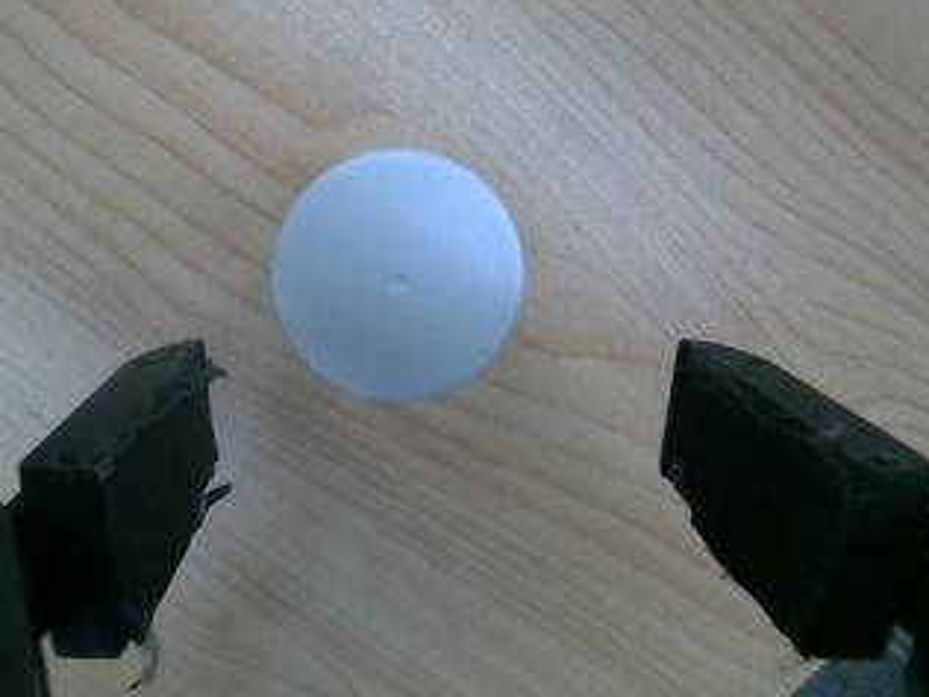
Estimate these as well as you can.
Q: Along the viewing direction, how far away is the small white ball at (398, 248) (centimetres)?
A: 10.0
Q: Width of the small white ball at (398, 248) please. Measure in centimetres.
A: 3.9
